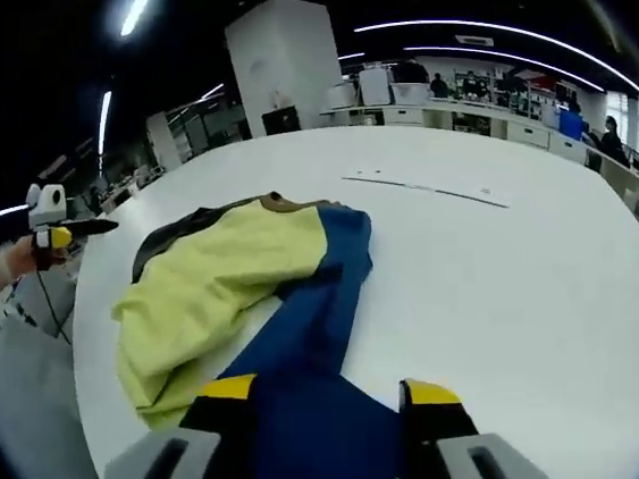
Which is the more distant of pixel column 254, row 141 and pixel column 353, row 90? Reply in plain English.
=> Pixel column 353, row 90.
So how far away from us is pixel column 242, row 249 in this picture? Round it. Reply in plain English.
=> 0.3 meters, roughly.
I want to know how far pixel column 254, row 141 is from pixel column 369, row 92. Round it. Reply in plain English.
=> About 1.4 meters, straight-line.
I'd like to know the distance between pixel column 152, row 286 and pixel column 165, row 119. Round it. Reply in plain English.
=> About 6.2 meters apart.
